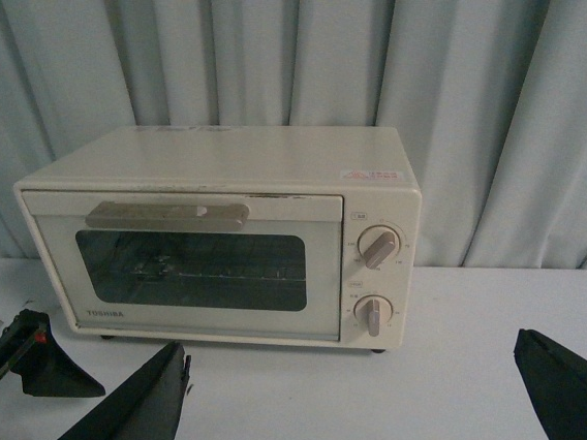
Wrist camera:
I need to move sideways to line up with the knob near (378, 245), and the move is 5.7 cm right.
To line the gripper up with the silver handle near (107, 216), it needs to move 17.1 cm left.
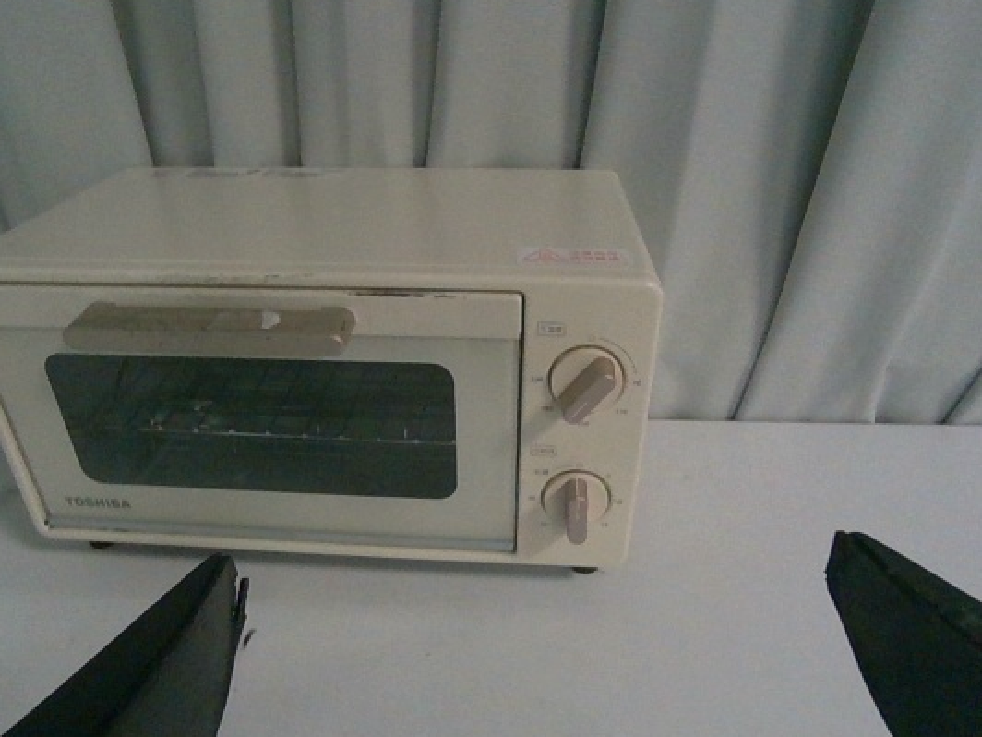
I need to move sideways to line up with the silver handle near (113, 329), and the move is 16.4 cm left.
To line the gripper up with the knob near (576, 497), it needs to move 6.0 cm right.
